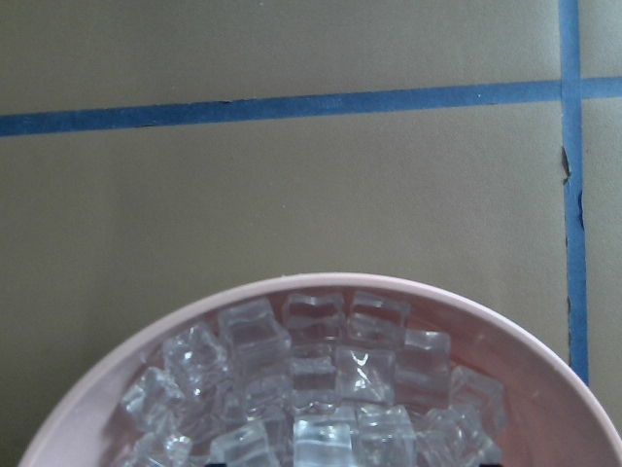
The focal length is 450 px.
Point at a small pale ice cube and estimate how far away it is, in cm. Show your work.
Pixel: (314, 318)
Edges: (283, 318), (344, 318)
Apparent size = 344 − 283 = 61 px
Real size ≈ 2.4 cm
Distance from the camera = focal length × real size ÷ apparent size = 450 × 2.4 ÷ 61 = 17.7 cm
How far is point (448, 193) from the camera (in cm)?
22.7
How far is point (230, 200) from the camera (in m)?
0.222
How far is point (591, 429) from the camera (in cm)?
14.1
